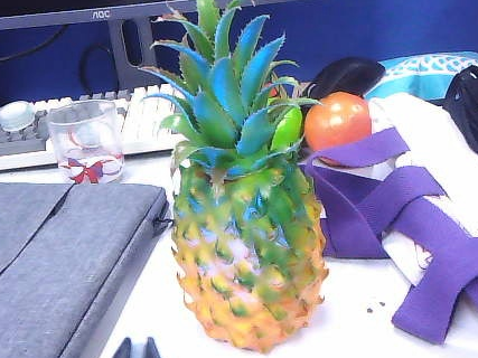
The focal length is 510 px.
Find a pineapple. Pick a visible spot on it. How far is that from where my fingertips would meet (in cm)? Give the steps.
Where the fingertips would meet: at (137, 346), depth ≈ 9.6 cm
Pineapple: at (250, 251), depth ≈ 29.4 cm
Forward = object depth - fingertip depth = 29.4 - 9.6 = 19.8 cm
Right of the fingertips ≈ 4.6 cm
Down from the fingertips ≈ 2.2 cm
Total distance = sqrt(forward^2 + right^2 + down^2) = sqrt(19.8^2 + 4.6^2 + 2.2^2) = 20.4 cm
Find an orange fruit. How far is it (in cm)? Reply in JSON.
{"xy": [337, 120], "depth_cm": 51.5}
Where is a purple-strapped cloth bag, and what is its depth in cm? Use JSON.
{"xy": [432, 239], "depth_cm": 33.8}
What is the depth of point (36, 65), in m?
0.849
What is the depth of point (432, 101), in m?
0.574
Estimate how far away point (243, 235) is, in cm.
29.1
